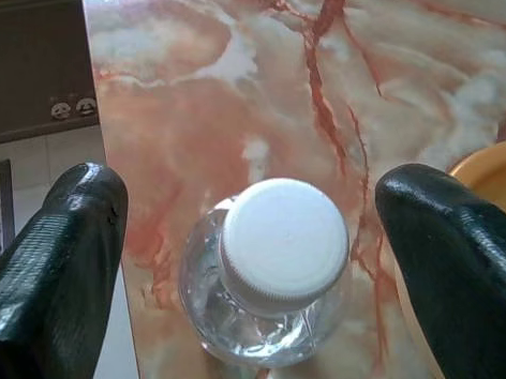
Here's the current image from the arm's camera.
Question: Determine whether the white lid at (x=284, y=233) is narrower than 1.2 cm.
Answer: No

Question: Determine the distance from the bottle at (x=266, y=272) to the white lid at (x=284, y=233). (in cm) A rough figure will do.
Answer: Approx. 1 cm

